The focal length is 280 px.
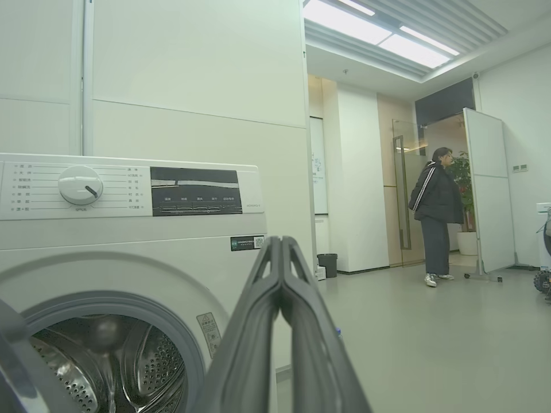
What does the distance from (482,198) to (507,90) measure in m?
1.24

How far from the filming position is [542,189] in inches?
104.93

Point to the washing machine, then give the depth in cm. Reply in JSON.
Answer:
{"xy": [140, 241], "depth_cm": 40.1}

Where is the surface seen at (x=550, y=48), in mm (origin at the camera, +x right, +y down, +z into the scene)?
(2683, -1545, 2569)

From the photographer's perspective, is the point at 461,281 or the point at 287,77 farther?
the point at 461,281

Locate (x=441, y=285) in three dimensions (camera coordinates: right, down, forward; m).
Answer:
(1.586, 0.757, 2.696)

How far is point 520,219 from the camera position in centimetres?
284.2

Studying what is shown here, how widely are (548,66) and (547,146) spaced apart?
0.79m

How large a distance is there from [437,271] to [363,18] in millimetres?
2517

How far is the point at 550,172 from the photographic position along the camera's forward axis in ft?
8.57

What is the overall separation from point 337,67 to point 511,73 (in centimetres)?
183.1

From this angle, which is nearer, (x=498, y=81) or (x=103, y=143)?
(x=103, y=143)

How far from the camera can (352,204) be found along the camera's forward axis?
11.175 ft

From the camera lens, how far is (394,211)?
11.847ft

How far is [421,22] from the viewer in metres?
2.62

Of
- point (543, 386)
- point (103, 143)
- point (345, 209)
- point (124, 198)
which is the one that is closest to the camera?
point (124, 198)

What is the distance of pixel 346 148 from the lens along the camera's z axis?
3399 millimetres

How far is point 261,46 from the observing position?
1.05 m
